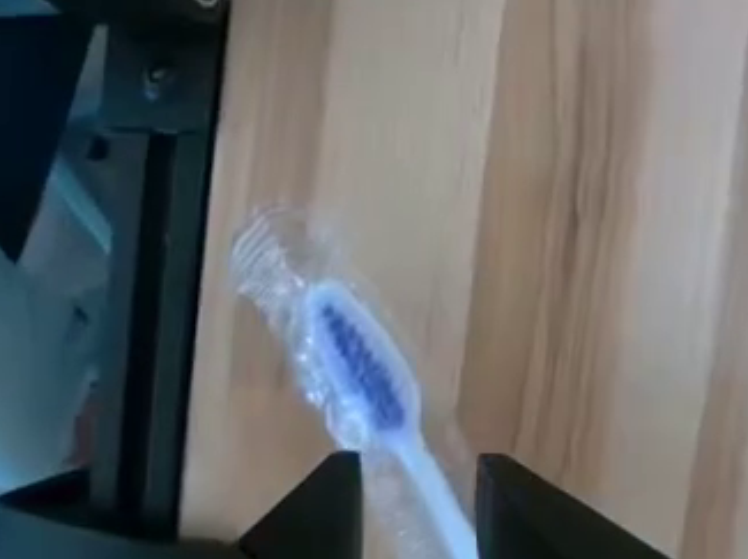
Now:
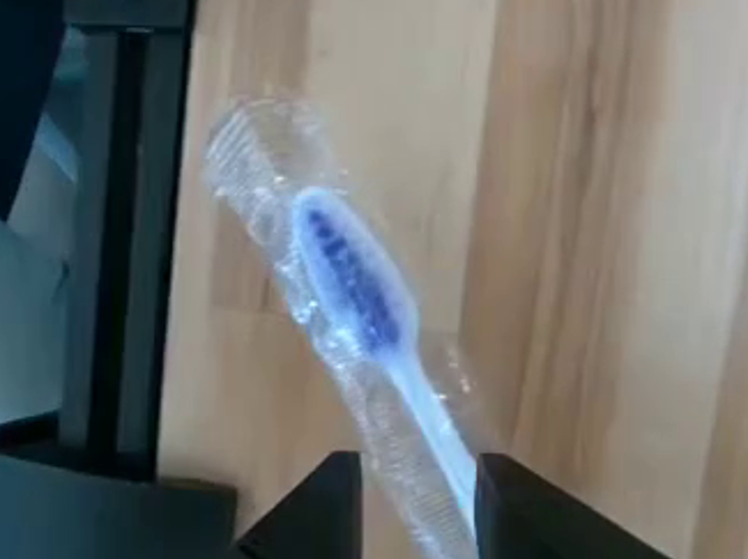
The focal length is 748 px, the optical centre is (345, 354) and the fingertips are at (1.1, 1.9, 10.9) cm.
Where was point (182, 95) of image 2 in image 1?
[206, 190]
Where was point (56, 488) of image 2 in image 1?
[86, 548]
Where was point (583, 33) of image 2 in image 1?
[566, 149]
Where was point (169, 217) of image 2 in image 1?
[192, 297]
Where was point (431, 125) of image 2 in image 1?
[431, 227]
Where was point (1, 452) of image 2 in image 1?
[36, 514]
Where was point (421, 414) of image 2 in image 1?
[425, 487]
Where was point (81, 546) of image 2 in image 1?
out of view
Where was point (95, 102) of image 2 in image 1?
[125, 194]
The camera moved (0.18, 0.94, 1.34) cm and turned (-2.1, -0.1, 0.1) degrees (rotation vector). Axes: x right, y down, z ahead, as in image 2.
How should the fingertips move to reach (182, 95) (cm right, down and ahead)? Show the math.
In image 1: (206, 190)
Lens distortion: small
Corrected for the turn = (206, 190) rotated by (2.1, 0.1, -0.1) degrees = (206, 161)
Disparity in y = 161 - 95 = 66 px
Pixels from centre = 161 - 354 = -193 px
Depth = (focal length * move down - pixels from centre * move ahead) / disparity = (748 * 0.94 - (-193) * 1.34) / 66 = (703.12 - (-258.62)) / 66 = 961.74 / 66 = 14.6 cm
Right of the camera = (x - centre x) * depth / focal length = (182 - 345) * 14.6 / 748 = -3.2 cm
Down from the camera = (y - centre y) * depth / focal length = (95 - 354) * 14.6 / 748 = -5.1 cm
From the fingertips = (right, down, depth) - fingertips = (-3.2, -5.1, 14.6) - (1.1, 1.9, 10.9) = (-4.3, -7.0, 3.7) cm
Would closing now pinch that exact spot? no
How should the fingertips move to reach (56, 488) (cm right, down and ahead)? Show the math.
In image 1: (86, 548)
Lens distortion: small
Corrected for the turn = (86, 548) rotated by (2.1, 0.1, -0.1) degrees = (90, 519)
Disparity in x = 90 - 56 = 34 px
Pixels from centre = 90 - 345 = -255 px
Depth = (focal length * move right - pixels from centre * move ahead) / disparity = (748 * 0.18 - (-255) * 1.34) / 34 = (134.64 - (-341.7)) / 34 = 476.34 / 34 = 14.0 cm
Right of the camera = (x - centre x) * depth / focal length = (56 - 345) * 14.0 / 748 = -5.4 cm
Down from the camera = (y - centre y) * depth / focal length = (488 - 354) * 14.0 / 748 = 2.5 cm
From the fingertips = (right, down, depth) - fingertips = (-5.4, 2.5, 14.0) - (1.1, 1.9, 10.9) = (-6.5, 0.6, 3.1) cm
Would closing now pinch that exact spot? no
